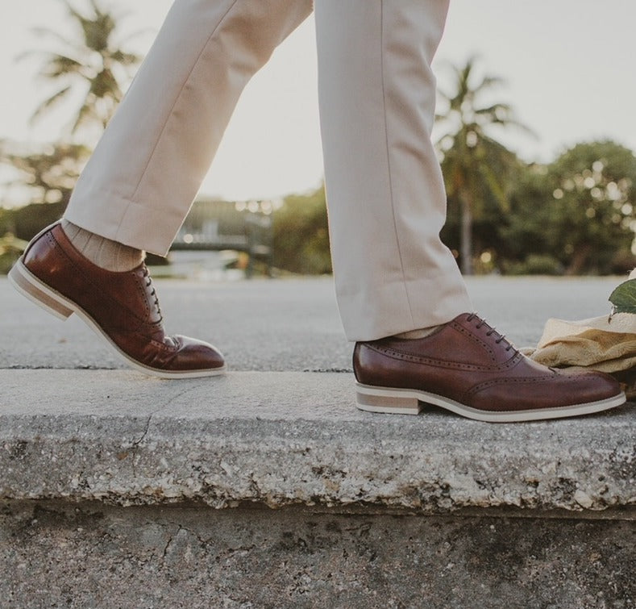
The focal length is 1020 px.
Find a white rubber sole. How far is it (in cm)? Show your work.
Pixel: (421, 398)
Edge pixels: (359, 400), (620, 405)
Size in the image = √((620 - 359)² + (405 - 400)²) = 261 px
True size ≈ 27.8 cm
Distance = focal length · true size / size in the image = 1020 · 27.8 / 261 = 108.6 cm
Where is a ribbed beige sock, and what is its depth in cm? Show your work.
Pixel: (102, 249)
Edge pixels: (62, 229), (138, 265)
Size in the image = √((138 - 62)² + (265 - 229)²) = 84 px
True size ≈ 10.1 cm
Distance = focal length · true size / size in the image = 1020 · 10.1 / 84 = 122.6 cm
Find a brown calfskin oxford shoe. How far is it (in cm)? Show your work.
Pixel: (474, 378)
Edge pixels: (353, 364), (624, 395)
Size in the image = √((624 - 353)² + (395 - 364)²) = 273 px
True size ≈ 29.0 cm
Distance = focal length · true size / size in the image = 1020 · 29.0 / 273 = 108.4 cm
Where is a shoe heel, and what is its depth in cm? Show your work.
Pixel: (37, 291)
Edge pixels: (11, 269), (68, 317)
Size in the image = √((68 - 11)² + (317 - 269)²) = 75 px
True size ≈ 8.9 cm
Distance = focal length · true size / size in the image = 1020 · 8.9 / 75 = 121.0 cm
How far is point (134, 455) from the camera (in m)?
1.033
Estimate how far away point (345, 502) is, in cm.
102.2
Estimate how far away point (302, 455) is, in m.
1.015
